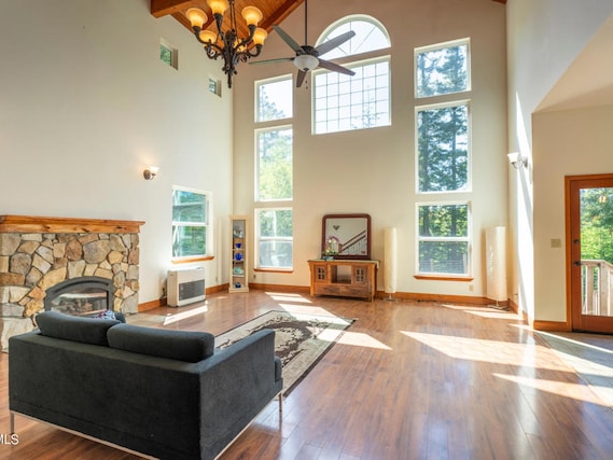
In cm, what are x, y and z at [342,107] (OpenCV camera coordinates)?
(78, -266, 678)

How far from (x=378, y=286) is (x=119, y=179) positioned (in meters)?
4.97

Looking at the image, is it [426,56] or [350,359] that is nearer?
[350,359]

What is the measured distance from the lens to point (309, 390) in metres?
2.64

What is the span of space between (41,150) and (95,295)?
6.78 feet

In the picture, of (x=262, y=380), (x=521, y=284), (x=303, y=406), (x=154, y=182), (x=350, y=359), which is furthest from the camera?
(x=154, y=182)

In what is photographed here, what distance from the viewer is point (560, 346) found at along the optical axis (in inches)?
139

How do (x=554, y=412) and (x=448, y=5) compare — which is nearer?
(x=554, y=412)

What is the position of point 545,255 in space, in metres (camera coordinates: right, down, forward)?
(3.23, 0.35, 4.11)

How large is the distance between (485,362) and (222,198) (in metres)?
5.94

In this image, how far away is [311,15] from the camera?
6.94m

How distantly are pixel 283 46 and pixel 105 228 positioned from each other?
545cm

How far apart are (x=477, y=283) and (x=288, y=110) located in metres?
5.42

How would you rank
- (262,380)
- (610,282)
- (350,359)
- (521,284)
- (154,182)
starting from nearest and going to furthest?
(262,380)
(350,359)
(610,282)
(521,284)
(154,182)

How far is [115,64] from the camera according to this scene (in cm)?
494

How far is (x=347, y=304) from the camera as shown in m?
5.81

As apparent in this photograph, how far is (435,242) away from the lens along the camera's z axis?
6049 millimetres

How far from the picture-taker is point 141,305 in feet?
17.6

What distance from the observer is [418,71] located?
6.20 m

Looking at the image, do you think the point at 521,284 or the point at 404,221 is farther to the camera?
the point at 404,221

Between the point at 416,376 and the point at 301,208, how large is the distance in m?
4.70

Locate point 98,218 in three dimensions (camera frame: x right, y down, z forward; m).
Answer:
(-3.03, -0.17, 4.72)

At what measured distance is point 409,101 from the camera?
616 centimetres
